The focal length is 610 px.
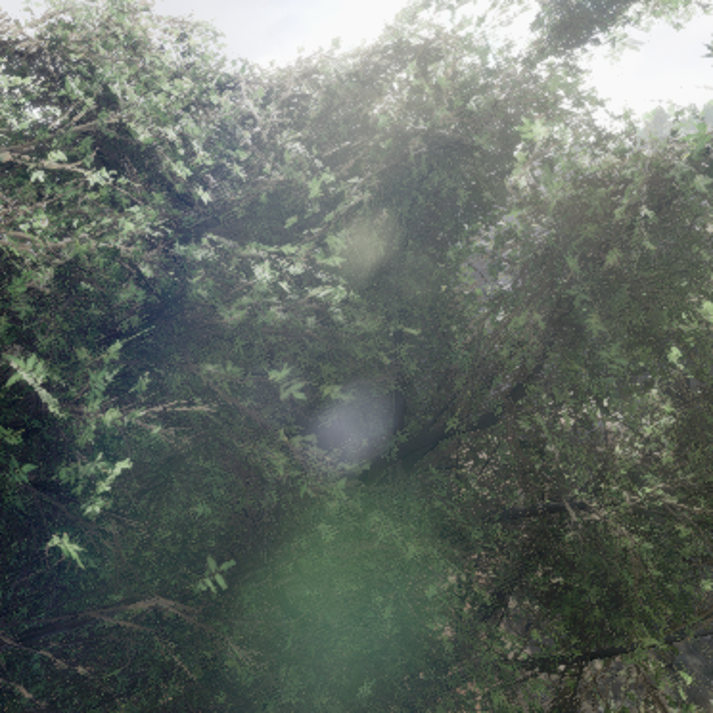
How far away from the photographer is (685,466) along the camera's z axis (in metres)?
4.39

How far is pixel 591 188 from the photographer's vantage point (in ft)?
6.30

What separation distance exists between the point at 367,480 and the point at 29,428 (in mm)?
2499

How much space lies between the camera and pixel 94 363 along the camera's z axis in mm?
1776

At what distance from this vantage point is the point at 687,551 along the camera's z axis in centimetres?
376

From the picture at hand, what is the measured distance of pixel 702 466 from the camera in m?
4.10

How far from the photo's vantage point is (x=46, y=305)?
1850 millimetres

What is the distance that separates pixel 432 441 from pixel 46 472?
220 cm

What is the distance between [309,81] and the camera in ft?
19.5

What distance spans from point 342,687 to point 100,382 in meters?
1.82

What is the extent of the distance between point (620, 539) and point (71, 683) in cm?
311

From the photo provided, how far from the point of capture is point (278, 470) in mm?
1795

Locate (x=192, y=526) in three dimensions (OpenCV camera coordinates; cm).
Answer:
(-55, 56, 210)

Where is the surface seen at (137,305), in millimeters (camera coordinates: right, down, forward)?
(-740, -178, 2057)

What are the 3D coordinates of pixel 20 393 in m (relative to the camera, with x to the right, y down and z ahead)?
(-0.97, 0.10, 1.78)

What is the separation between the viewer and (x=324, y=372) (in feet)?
7.02

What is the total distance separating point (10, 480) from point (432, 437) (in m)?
2.35
